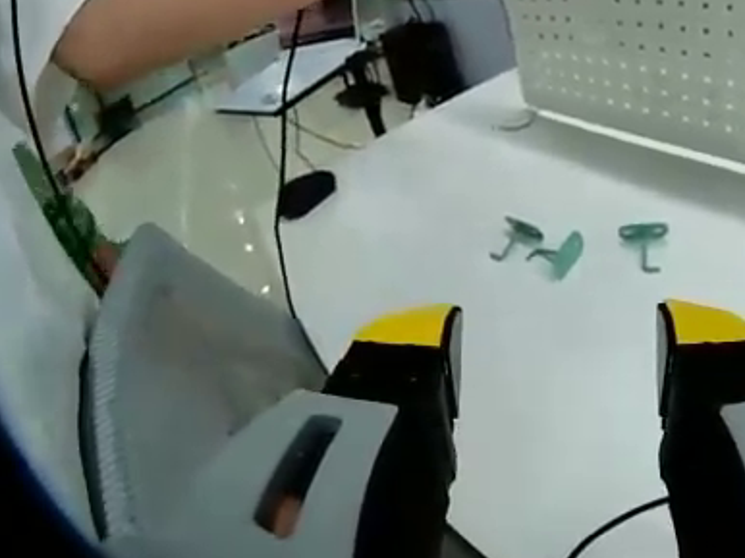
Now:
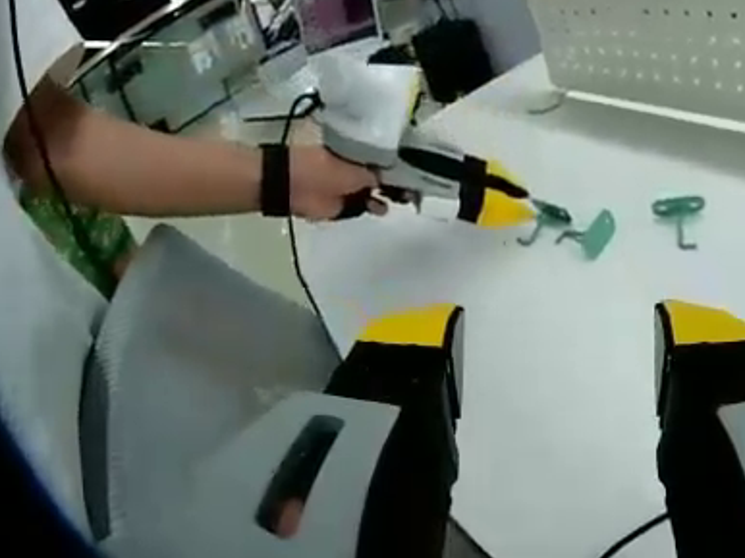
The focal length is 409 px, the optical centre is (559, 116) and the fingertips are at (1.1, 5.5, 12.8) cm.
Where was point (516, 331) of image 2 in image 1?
[492, 341]
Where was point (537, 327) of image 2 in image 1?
[512, 339]
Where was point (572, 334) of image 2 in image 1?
[544, 347]
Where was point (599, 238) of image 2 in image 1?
[568, 257]
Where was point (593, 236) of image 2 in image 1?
[563, 255]
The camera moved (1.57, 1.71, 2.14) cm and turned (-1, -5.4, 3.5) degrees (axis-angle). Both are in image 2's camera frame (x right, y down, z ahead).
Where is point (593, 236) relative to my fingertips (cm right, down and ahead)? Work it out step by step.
Match in image 1: (563, 255)
Lens distortion: small
Corrected for the turn = (563, 255) rotated by (1, 5.4, -3.5) degrees = (610, 246)
Shift in x = 610 - 593 = 17 px
Pixels from centre = 610 - 559 = 51 px
Depth = (focal length · move right - pixels from centre · move ahead) / shift = (409 · 1.57 - 51 · 2.14) / 17 = (642.13 - 109.14) / 17 = 532.99 / 17 = 31.4 cm
Right of the camera ≈ 2.7 cm
Down from the camera ≈ 9.5 cm
From the fingertips = (right, down, depth) - fingertips = (2.7, 9.5, 31.4) - (1.1, 5.5, 12.8) = (1.6, 4.0, 18.6) cm
Between the fingers? no
